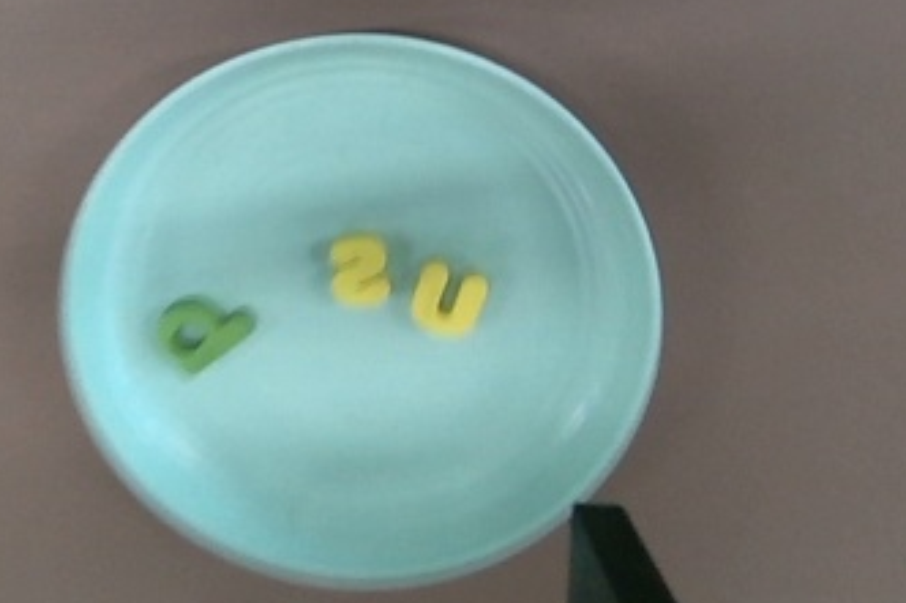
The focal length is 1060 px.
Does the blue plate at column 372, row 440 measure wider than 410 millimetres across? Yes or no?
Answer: No.
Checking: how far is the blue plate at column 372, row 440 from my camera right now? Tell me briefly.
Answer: Looks like 384 millimetres.
